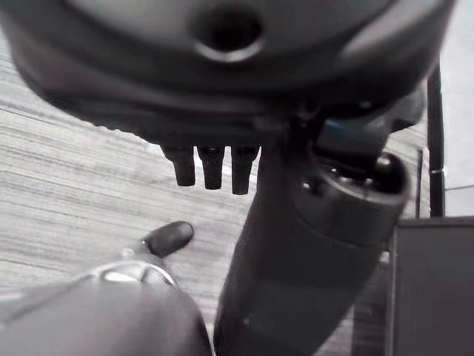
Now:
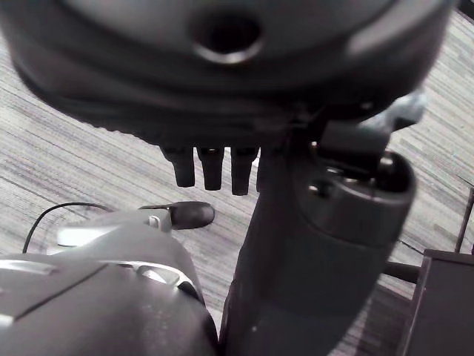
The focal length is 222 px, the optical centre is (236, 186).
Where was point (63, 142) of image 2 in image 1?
hidden
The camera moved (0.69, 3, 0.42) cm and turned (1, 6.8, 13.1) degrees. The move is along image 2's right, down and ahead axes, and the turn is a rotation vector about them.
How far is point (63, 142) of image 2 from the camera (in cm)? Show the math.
In image 1: hidden, so can't triangulate
Depth by eye ≈ 70.9 cm
